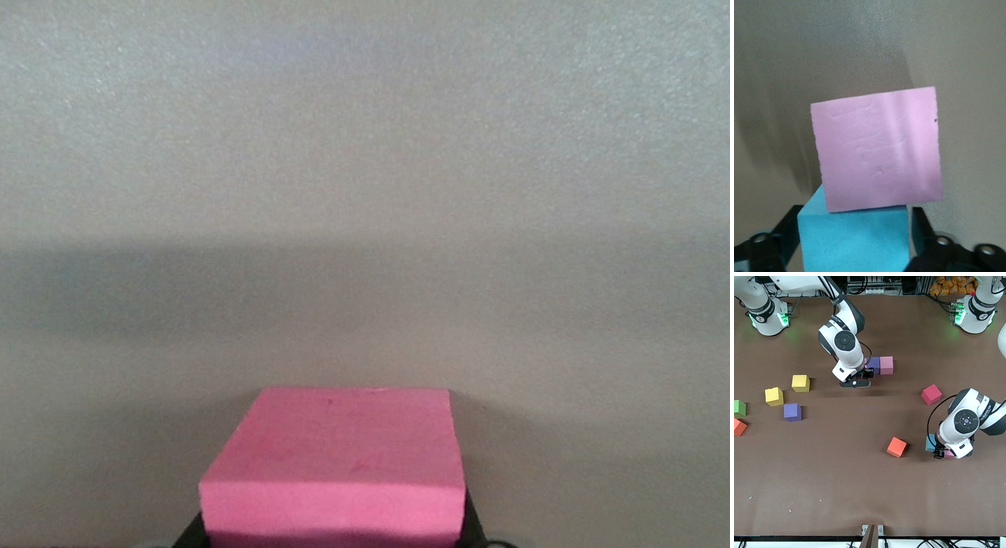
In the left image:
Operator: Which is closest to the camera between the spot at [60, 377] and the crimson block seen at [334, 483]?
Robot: The crimson block seen at [334, 483].
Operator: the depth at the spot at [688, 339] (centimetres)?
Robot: 15.8 centimetres.
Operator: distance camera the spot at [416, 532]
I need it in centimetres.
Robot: 11.6 centimetres.
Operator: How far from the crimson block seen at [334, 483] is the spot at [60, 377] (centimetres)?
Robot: 11.6 centimetres.
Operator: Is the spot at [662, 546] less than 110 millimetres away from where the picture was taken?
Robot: No.
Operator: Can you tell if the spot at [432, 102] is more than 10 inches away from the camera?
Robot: No.
